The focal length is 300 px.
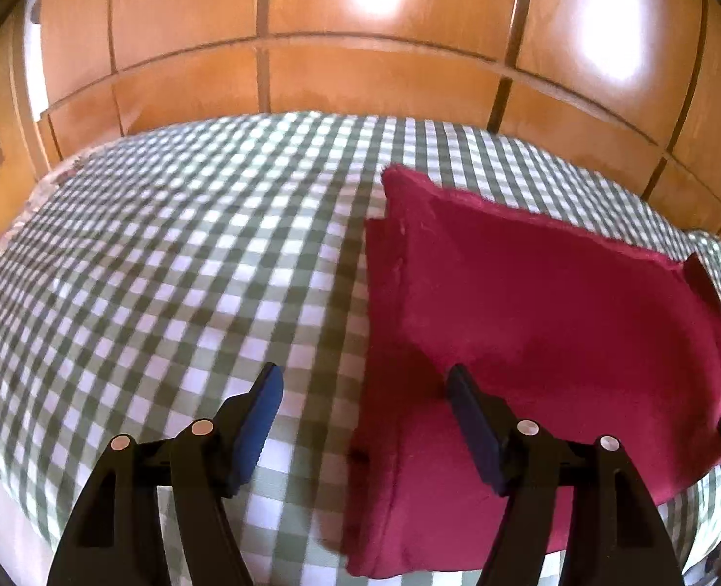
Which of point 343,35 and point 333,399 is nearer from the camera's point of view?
point 333,399

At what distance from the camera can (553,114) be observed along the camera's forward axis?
0.35m

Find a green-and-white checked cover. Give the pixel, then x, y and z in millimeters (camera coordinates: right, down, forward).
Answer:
(170, 270), at (-148, -17, 202)

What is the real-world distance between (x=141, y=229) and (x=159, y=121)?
1.257 feet

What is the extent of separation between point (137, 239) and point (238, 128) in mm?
236

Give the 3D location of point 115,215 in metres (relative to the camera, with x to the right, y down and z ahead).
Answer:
(-0.263, -0.082, 0.238)

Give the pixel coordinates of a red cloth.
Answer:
(552, 319)

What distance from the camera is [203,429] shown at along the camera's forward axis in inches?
2.76

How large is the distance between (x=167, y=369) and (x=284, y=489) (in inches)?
3.92

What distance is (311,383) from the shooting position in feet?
0.52

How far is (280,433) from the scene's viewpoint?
0.14 m

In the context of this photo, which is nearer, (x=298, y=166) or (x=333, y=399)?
(x=333, y=399)

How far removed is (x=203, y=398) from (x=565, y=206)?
413mm

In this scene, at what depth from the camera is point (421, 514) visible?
10.7 cm

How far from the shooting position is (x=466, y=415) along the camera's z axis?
0.09 meters

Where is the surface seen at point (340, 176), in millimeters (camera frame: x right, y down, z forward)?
(-21, -119, 293)

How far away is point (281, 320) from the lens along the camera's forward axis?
184 mm

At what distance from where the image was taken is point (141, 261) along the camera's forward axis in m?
0.20

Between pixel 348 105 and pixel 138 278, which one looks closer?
pixel 138 278
